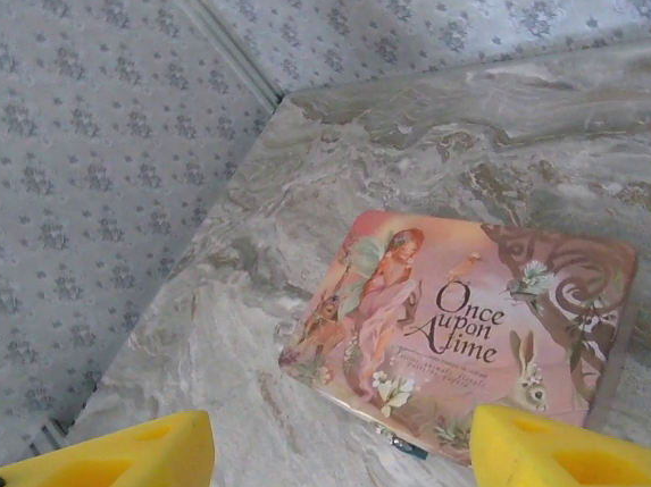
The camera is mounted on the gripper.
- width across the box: 10.0 in.
